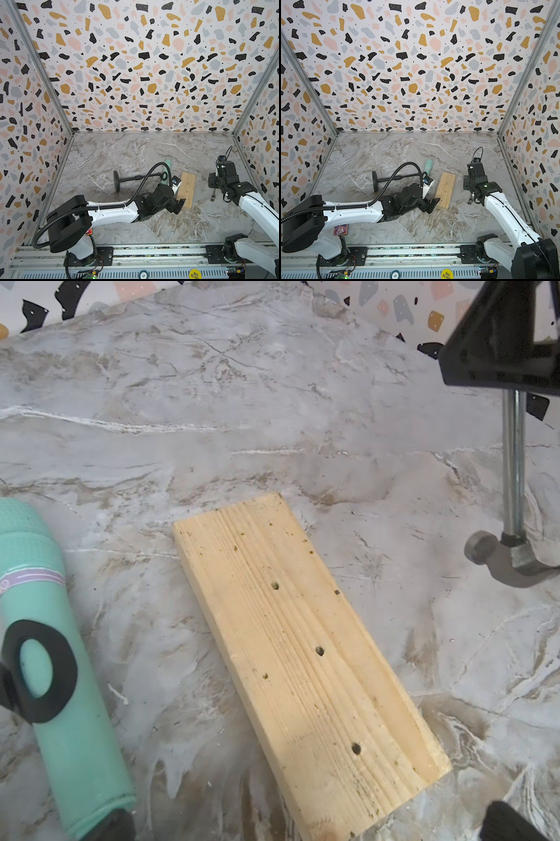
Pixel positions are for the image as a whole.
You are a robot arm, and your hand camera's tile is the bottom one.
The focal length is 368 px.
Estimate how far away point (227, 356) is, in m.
0.41
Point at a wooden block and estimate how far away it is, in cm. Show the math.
Location: (307, 667)
Opposite edges: (242, 501), (383, 818)
Size in the image = sqrt((383 - 242)^2 + (818 - 501)^2) = 347 px
Physical size: about 19.6 cm
Distance = focal length * physical size / size in the image = 368 * 19.6 / 347 = 20.8 cm
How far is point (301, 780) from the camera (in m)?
0.17
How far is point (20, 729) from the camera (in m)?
0.21
